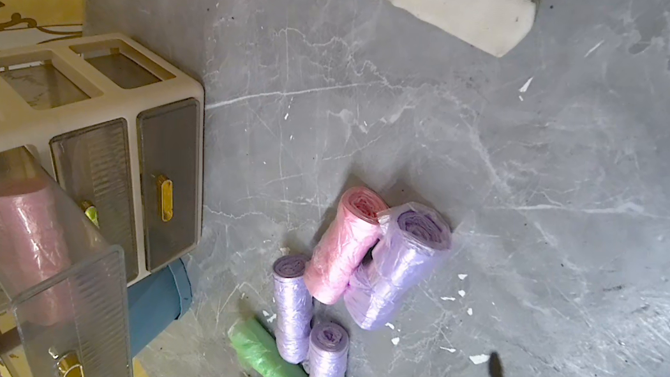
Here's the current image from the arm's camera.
Taking its longest dimension, the crinkled pink roll at column 351, row 232 measures about ten centimetres.
The z-distance from the camera to the crinkled pink roll at column 351, row 232 is thirty-one centimetres.
The true width of the crinkled pink roll at column 351, row 232 is three centimetres.
From the lens, the gold handle at column 164, row 182 is about forty-three centimetres away.
